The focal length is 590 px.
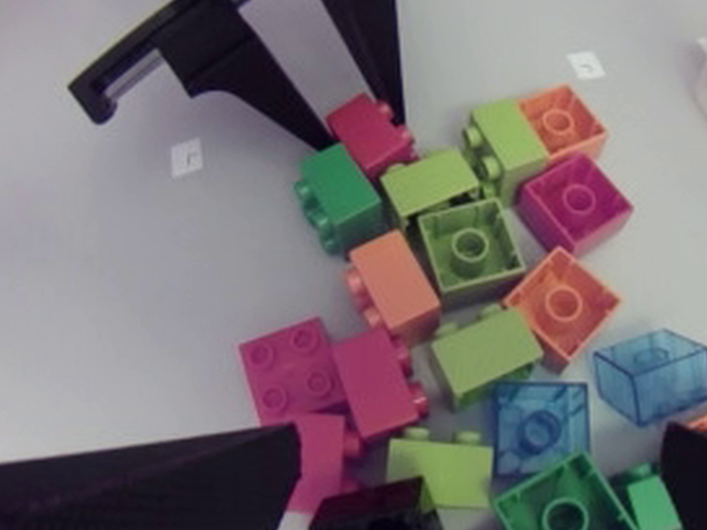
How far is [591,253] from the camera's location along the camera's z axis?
0.737ft

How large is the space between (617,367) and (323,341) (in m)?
0.10

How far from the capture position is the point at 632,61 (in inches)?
10.51

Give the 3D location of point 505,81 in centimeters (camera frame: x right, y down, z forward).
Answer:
(7.0, -8.9, 26.7)

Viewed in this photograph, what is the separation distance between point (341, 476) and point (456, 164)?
116 millimetres

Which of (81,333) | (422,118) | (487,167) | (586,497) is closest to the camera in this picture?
(586,497)

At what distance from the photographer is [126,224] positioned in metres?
0.26

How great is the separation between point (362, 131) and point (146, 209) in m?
0.11

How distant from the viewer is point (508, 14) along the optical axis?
28.8 centimetres

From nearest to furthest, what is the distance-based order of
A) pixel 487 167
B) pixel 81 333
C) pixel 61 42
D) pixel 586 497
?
pixel 586 497, pixel 487 167, pixel 81 333, pixel 61 42

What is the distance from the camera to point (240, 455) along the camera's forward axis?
0.249 ft

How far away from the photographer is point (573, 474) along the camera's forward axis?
0.516ft

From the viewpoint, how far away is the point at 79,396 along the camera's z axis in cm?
22.5

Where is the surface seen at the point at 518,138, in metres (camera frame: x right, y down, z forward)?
(0.061, -0.048, 0.214)

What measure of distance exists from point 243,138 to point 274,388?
127mm

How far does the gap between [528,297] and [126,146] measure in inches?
8.06

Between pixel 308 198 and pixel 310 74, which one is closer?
pixel 308 198

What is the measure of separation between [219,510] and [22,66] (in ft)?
1.17

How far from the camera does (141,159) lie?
10.69 inches

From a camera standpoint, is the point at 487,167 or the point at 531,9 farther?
the point at 531,9

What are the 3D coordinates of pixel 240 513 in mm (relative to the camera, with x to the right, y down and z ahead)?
(-16, 33, 74)

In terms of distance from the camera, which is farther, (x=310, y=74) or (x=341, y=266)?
(x=310, y=74)

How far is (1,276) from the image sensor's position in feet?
0.84
